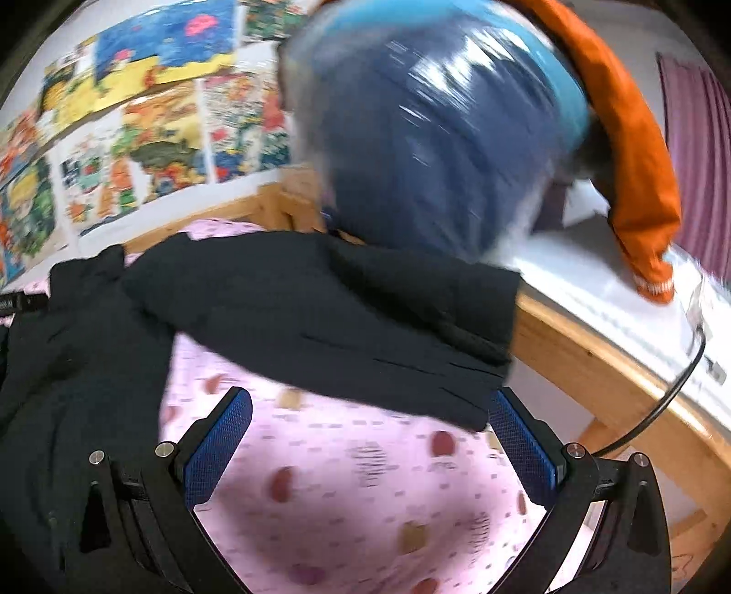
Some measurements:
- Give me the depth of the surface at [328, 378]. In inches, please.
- 7.8 inches.
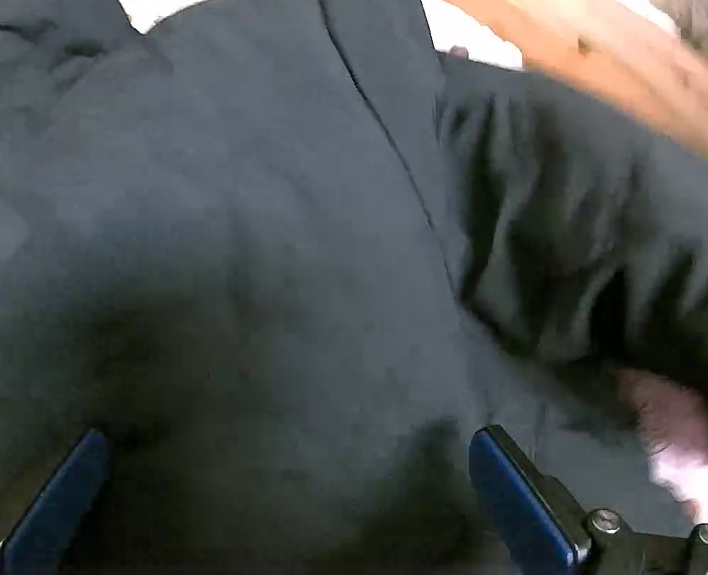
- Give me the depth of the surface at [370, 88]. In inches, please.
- 6.5 inches.
